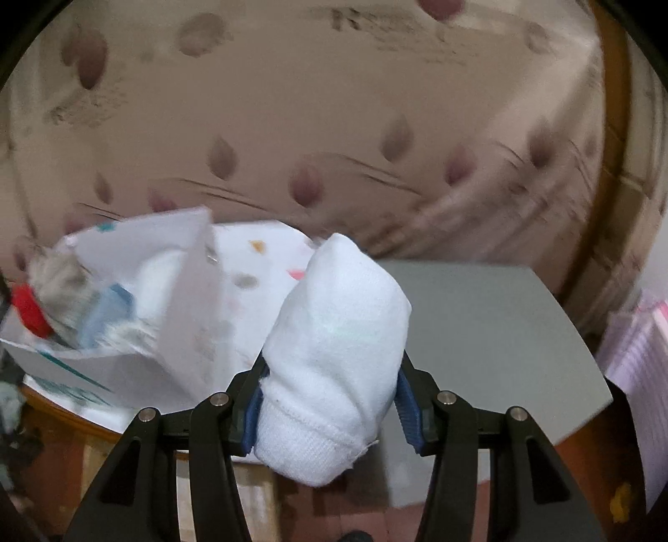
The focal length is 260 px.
the surface at 418,458 observed depth: 21 cm
the surface at 351,141-the surface at 320,294 closer to camera: the surface at 320,294
distance the surface at 320,294 to the surface at 290,385: 3 cm
depth to the surface at 533,371: 29 cm
farther item, the surface at 290,385 vs the surface at 404,134: the surface at 404,134
the surface at 336,149 camera range: 38 cm
3D dist the surface at 351,141 to the surface at 418,458: 44 cm
estimated 3D distance, the surface at 533,371 to the surface at 404,134: 43 cm
